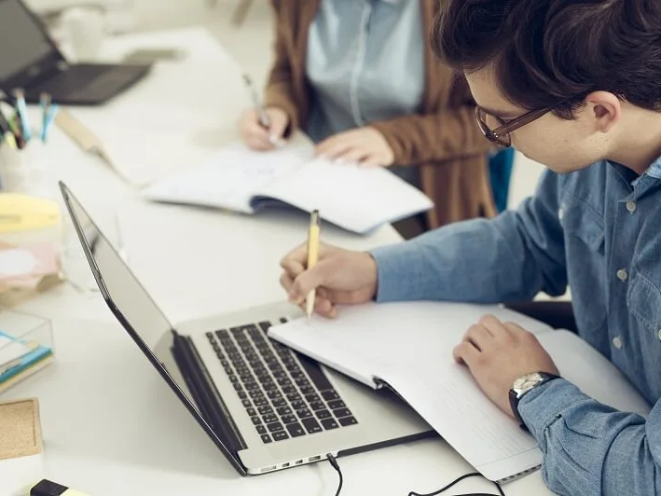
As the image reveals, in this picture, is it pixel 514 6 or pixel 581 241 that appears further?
pixel 581 241

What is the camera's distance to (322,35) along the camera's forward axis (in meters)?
2.07

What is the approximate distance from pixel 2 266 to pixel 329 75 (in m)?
0.89

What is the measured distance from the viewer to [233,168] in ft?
5.86

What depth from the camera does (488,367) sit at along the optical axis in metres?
1.15

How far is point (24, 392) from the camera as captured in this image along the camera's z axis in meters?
1.18

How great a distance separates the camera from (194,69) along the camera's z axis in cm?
238

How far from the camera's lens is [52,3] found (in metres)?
3.35

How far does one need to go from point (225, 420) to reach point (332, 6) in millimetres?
1176

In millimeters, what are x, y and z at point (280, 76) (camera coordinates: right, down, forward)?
(-115, -390, 2143)

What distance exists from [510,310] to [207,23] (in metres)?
3.90

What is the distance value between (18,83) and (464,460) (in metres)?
1.54

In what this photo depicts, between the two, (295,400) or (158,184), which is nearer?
(295,400)

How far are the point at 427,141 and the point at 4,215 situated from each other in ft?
2.73

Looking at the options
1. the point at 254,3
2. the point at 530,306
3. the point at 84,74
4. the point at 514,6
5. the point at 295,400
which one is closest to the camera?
the point at 514,6

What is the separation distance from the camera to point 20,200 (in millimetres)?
1582

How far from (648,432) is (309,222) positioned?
0.83 m

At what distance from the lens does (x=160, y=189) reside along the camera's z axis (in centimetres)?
171

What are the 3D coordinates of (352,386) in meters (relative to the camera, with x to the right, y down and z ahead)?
(0.03, 0.17, 1.18)

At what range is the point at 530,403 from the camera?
3.48ft

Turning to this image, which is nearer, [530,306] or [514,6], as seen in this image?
[514,6]

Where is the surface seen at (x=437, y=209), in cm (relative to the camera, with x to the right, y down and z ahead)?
(23, -8, 206)

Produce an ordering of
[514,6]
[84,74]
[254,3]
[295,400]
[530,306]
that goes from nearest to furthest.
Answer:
[514,6] < [295,400] < [530,306] < [84,74] < [254,3]
